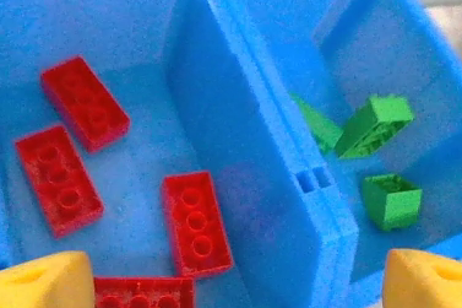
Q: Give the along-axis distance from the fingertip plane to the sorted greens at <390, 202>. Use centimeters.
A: about 21.2 centimeters
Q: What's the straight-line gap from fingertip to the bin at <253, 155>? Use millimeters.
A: about 185 millimeters
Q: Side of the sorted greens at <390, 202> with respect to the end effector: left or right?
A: right
